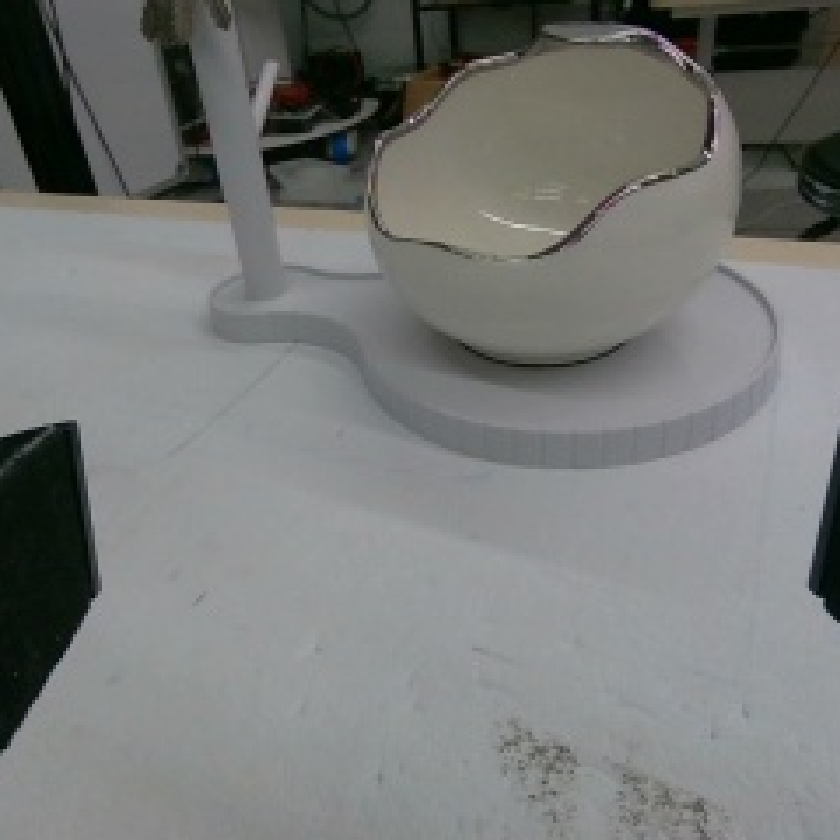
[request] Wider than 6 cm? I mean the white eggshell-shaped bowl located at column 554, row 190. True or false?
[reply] true
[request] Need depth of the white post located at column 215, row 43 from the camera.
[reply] approx. 30.1 cm
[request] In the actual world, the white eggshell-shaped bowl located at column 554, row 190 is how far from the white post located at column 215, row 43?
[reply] approx. 14.9 cm
